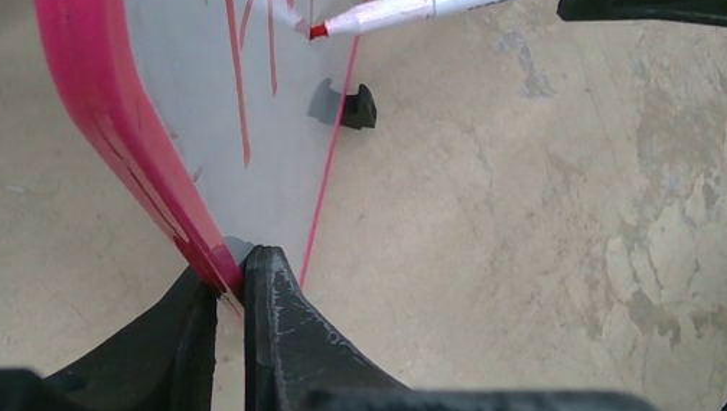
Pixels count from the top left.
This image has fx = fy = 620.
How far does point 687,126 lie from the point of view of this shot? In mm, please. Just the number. 526
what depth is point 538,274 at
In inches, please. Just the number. 16.5
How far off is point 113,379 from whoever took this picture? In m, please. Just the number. 0.070
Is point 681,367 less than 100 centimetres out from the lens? yes
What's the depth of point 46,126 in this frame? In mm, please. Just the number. 294
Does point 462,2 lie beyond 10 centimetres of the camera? yes
